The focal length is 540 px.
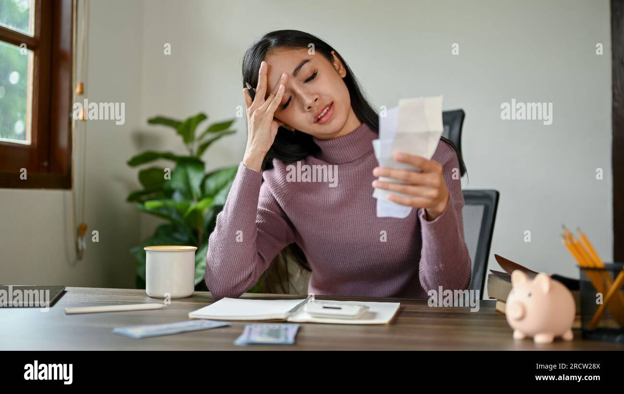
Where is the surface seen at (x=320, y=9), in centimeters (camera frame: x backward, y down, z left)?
(-296, -102, -5)

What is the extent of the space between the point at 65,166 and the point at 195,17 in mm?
1197

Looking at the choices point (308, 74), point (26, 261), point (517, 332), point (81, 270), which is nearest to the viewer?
point (517, 332)

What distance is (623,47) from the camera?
8.36 ft

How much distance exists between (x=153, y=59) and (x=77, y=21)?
2.18ft

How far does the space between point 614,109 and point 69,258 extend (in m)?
2.62

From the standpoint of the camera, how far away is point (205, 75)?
3.05 m

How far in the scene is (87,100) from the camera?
250 cm

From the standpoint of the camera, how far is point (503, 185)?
8.94 ft

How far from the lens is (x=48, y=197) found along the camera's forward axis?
224 centimetres

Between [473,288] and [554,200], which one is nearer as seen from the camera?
[473,288]

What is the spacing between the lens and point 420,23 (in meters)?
2.84

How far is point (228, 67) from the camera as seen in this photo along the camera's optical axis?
3.03 metres

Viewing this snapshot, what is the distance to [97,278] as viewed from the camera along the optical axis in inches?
105

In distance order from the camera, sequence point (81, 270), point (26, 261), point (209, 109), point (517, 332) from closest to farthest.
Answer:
point (517, 332)
point (26, 261)
point (81, 270)
point (209, 109)

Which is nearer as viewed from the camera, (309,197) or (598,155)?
(309,197)

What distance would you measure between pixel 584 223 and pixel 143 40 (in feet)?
8.30

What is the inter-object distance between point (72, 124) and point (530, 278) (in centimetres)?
209

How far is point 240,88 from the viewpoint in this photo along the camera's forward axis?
303cm

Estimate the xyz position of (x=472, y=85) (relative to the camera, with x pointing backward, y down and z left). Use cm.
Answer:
(-276, -57, -82)

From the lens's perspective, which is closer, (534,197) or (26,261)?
(26,261)

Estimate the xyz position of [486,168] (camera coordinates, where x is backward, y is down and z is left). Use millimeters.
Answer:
(-2746, -146, -885)

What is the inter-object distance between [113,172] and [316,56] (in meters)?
1.78
